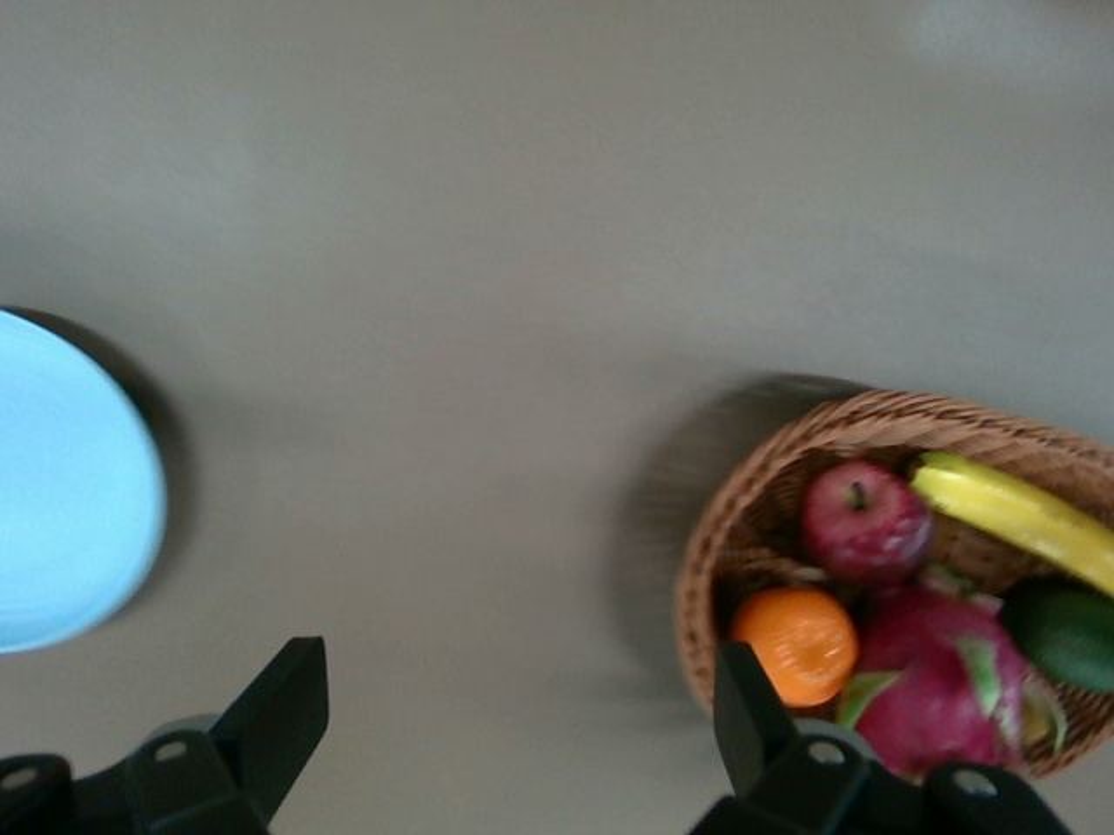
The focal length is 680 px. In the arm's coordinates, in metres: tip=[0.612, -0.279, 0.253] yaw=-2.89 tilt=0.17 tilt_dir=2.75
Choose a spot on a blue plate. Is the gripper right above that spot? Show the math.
Blue plate: pixel (82, 486)
Going straight down, the gripper lands at: (488, 448)
Gap right in the image ≈ -0.235 m
Gap up in the image ≈ -0.009 m
Image right, in the arm's axes = (cos(yaw), sin(yaw)) = (cos(-2.89), sin(-2.89)) = (-0.969, -0.249)
Image up, in the arm's axes = (-sin(yaw), cos(yaw)) = (0.249, -0.969)
Move = gap right · image right + gap up · image up = -0.235 · (-0.969, -0.249) + (-0.009) · (0.249, -0.969) = (0.225, 0.067) m
Target = tip + move = (0.612, -0.279) + (0.225, 0.067) = (0.837, -0.212) m
Length of the move = √(0.225² + 0.067²) = 0.235 m
Lined up (within 0.02 m)? 0.235 ≥ 0.02, so no
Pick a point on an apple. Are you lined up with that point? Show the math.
Apple: pixel (864, 521)
Going straight down, the gripper lands at: (488, 448)
Gap right in the image ≈ 0.208 m
Gap up in the image ≈ -0.038 m
Image right, in the arm's axes = (cos(yaw), sin(yaw)) = (cos(-2.89), sin(-2.89)) = (-0.969, -0.249)
Image up, in the arm's axes = (-sin(yaw), cos(yaw)) = (0.249, -0.969)
Move = gap right · image right + gap up · image up = 0.208 · (-0.969, -0.249) + (-0.038) · (0.249, -0.969) = (-0.211, -0.015) m
Target = tip + move = (0.612, -0.279) + (-0.211, -0.015) = (0.401, -0.294) m
Length of the move = √((-0.211)² + (-0.015)²) = 0.212 m
Lined up (within 0.02 m)? 0.212 ≥ 0.02, so no
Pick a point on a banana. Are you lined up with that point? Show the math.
Banana: pixel (984, 496)
Going straight down, the gripper lands at: (488, 448)
Gap right in the image ≈ 0.297 m
Gap up in the image ≈ -0.034 m
Image right, in the arm's axes = (cos(yaw), sin(yaw)) = (cos(-2.89), sin(-2.89)) = (-0.969, -0.249)
Image up, in the arm's axes = (-sin(yaw), cos(yaw)) = (0.249, -0.969)
Move = gap right · image right + gap up · image up = 0.297 · (-0.969, -0.249) + (-0.034) · (0.249, -0.969) = (-0.296, -0.041) m
Target = tip + move = (0.612, -0.279) + (-0.296, -0.041) = (0.316, -0.320) m
Length of the move = √((-0.296)² + (-0.041)²) = 0.299 m
Lined up (within 0.02 m)? 0.299 ≥ 0.02, so no
